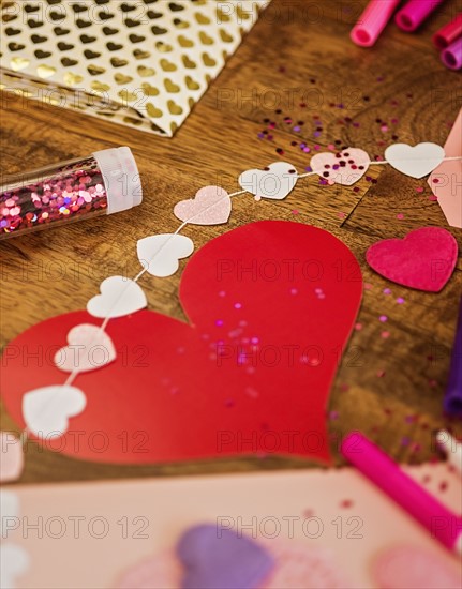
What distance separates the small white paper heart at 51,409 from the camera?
About 49.3 cm
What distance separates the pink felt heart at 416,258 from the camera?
About 54.0 cm
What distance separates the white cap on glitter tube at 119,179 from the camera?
About 54.7 cm
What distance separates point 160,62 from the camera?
About 61.0 cm
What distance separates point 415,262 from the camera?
About 53.8 cm
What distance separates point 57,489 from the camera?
About 47.4 cm
